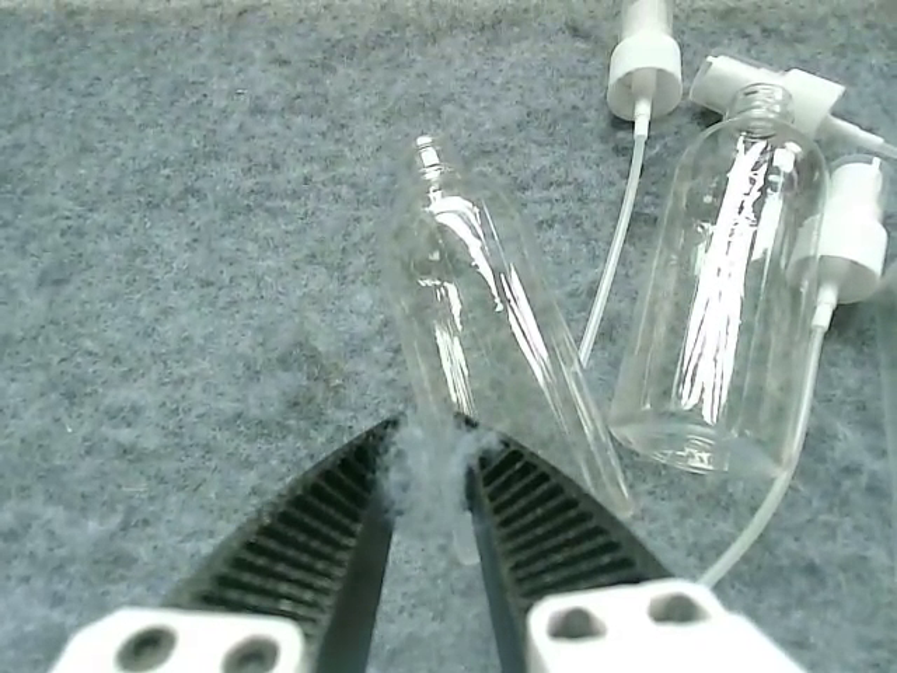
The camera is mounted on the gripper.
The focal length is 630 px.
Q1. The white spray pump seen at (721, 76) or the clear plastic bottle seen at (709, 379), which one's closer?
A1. clear plastic bottle

